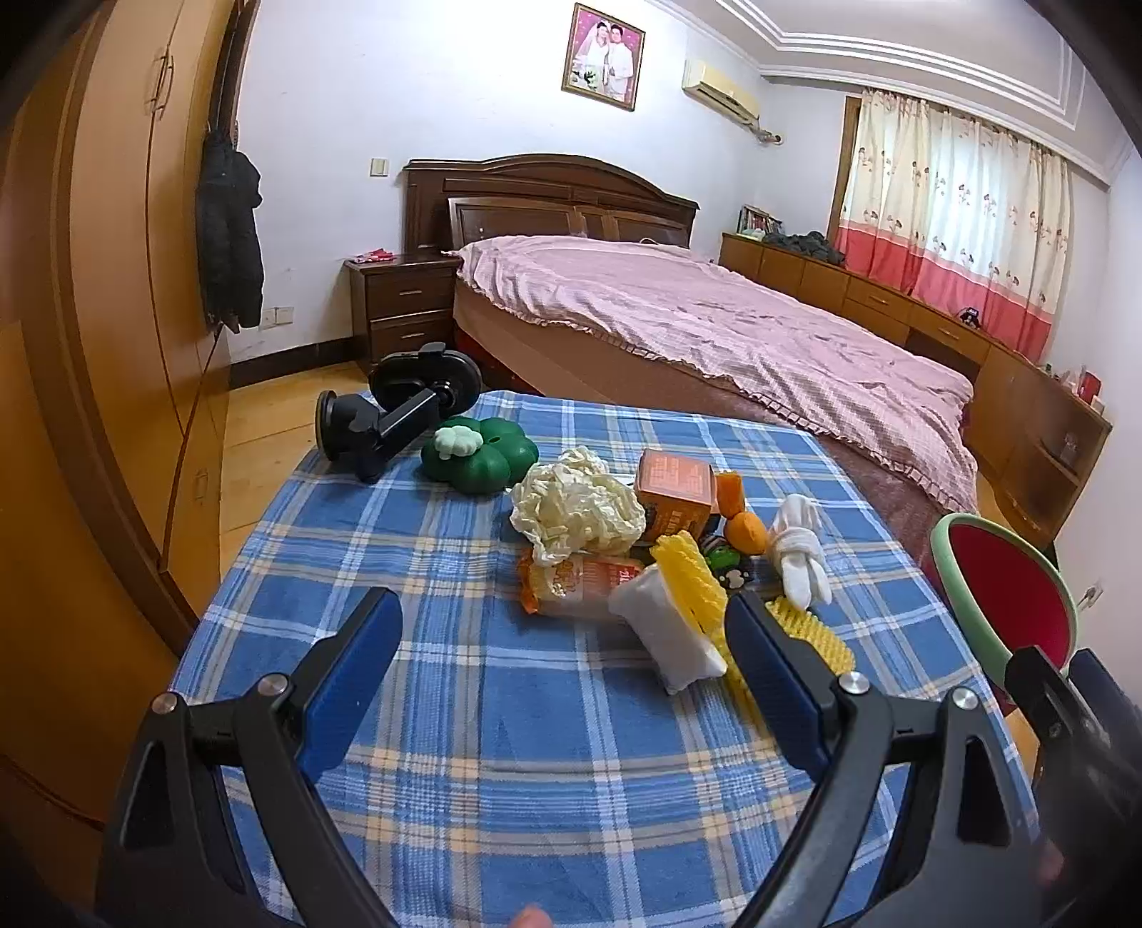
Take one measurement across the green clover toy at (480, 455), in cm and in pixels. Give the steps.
Physical span ≈ 9.6 cm
Edge pixels: (421, 454), (538, 456)
Span in pixels = √((538 − 421)² + (456 − 454)²) = 117 px
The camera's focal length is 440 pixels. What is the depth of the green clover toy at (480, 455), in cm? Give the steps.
Depth = focal length × physical span ÷ span in pixels = 440 × 9.6 ÷ 117 = 36.1 cm
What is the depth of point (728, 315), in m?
1.397
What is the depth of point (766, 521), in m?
0.348
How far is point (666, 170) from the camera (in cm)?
246.3
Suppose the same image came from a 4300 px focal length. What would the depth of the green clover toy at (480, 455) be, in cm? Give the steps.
Depth = focal length × physical span ÷ span in pixels = 4300 × 9.6 ÷ 117 = 352.8 cm
